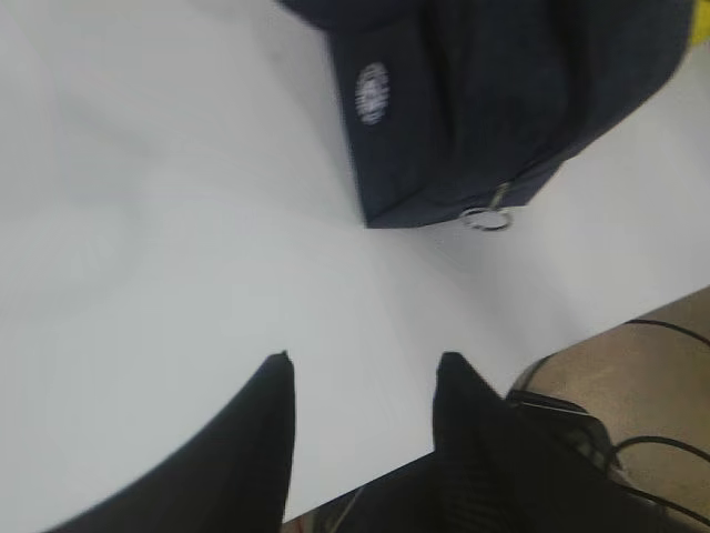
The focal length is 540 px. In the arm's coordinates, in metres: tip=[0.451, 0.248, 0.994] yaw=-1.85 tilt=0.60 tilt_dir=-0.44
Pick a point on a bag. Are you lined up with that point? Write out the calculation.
Bag: at (499, 89)
Going straight down, the gripper lands at: (318, 385)
Error right in the image ≈ 0.070 m
Error up in the image ≈ 0.132 m
Image right, in the arm's axes = (cos(yaw), sin(yaw)) = (cos(-1.85), sin(-1.85)) = (-0.276, -0.961)
Image up, in the arm's axes = (-sin(yaw), cos(yaw)) = (0.961, -0.276)
Move = error right * image right + error up * image up = 0.070 * (-0.276, -0.961) + 0.132 * (0.961, -0.276) = (0.108, -0.104) m
New position = tip + move = (0.451, 0.248) + (0.108, -0.104) = (0.559, 0.144) m
Length of the move = sqrt(0.108^2 + (-0.104)^2) = 0.150 m
Lined up (within 0.02 m)? 0.150 >= 0.02, so no
